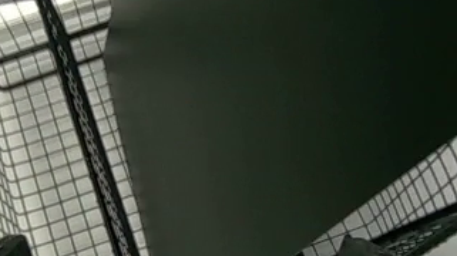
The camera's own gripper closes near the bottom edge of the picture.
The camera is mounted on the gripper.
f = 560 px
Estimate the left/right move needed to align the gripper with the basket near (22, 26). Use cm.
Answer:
13.9cm left
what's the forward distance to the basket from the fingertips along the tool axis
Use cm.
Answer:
about 32.9cm
